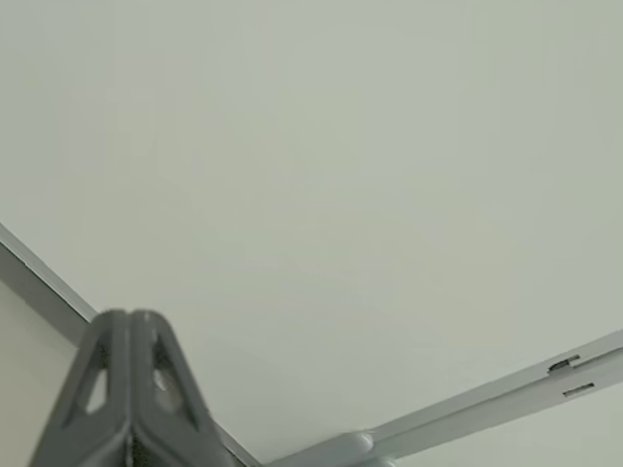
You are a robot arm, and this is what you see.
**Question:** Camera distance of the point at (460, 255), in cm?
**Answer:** Roughly 76.7 cm from the viewpoint.

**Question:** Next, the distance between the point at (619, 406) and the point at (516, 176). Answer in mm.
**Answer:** My estimate is 377 mm.

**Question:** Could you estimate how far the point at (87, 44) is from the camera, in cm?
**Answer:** Maybe 60.7 cm.

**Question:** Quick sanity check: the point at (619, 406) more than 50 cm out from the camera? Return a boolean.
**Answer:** True

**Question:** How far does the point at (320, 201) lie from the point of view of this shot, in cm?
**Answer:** Depth: 71.7 cm.

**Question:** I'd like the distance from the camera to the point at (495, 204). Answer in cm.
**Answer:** Roughly 73.7 cm.

